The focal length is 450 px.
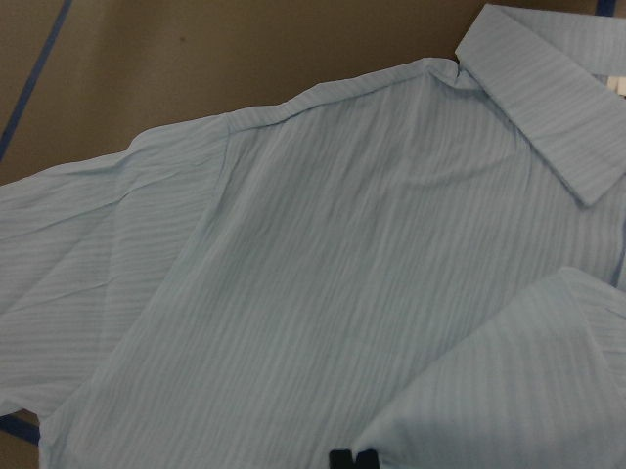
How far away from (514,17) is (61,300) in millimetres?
341

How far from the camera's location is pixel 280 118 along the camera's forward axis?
299mm

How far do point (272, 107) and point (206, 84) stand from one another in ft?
0.183

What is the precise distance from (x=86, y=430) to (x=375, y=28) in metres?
0.310

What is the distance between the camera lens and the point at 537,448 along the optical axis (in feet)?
0.618

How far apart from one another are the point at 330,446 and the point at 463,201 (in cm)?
15.1

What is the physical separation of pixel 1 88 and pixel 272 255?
27.7cm

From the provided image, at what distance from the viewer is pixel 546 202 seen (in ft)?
0.814

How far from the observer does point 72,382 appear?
0.277 metres

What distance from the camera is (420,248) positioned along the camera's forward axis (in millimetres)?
255

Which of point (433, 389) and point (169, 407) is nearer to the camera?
point (433, 389)

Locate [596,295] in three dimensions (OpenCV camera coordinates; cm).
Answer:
(13.8, 3.1, 22.1)

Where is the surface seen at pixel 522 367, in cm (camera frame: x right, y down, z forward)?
(9.4, 6.1, 20.5)

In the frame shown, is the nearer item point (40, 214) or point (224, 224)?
point (224, 224)

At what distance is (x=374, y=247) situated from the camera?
0.260 metres

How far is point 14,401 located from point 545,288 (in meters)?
0.319

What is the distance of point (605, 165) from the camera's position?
245 mm

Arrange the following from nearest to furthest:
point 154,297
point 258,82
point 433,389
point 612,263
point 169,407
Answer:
1. point 433,389
2. point 612,263
3. point 169,407
4. point 154,297
5. point 258,82

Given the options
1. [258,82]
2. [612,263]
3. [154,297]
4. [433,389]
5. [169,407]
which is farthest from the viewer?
[258,82]

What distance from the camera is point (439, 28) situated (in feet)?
0.960

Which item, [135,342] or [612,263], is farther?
[135,342]

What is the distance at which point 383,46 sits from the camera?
29.8 cm

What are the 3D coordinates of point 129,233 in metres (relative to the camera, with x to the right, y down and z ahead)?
(-0.122, 0.000, 0.299)
